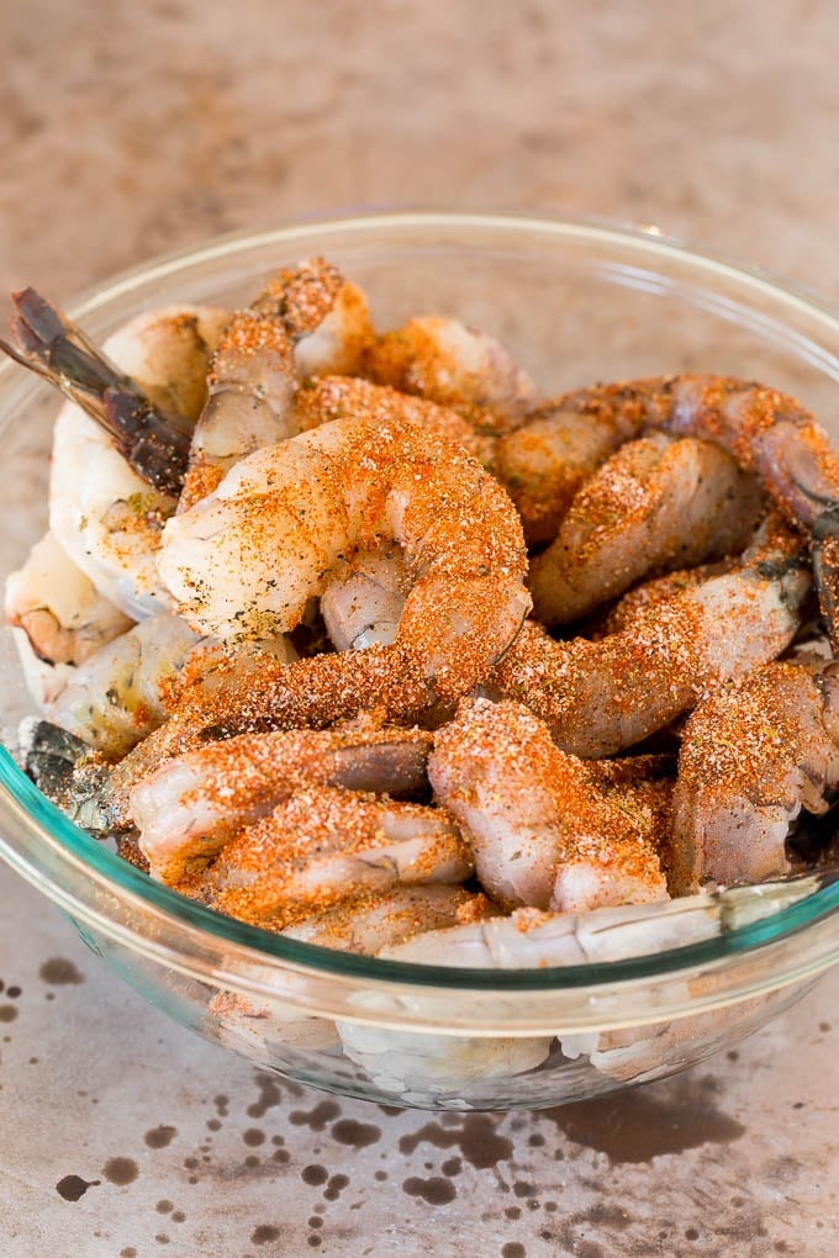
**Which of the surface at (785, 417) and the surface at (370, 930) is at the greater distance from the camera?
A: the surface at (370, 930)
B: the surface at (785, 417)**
B

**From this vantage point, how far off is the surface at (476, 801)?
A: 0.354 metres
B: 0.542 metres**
A

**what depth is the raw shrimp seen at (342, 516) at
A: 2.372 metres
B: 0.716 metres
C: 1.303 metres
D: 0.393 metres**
D

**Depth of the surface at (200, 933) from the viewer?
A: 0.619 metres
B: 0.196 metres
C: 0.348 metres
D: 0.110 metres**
C

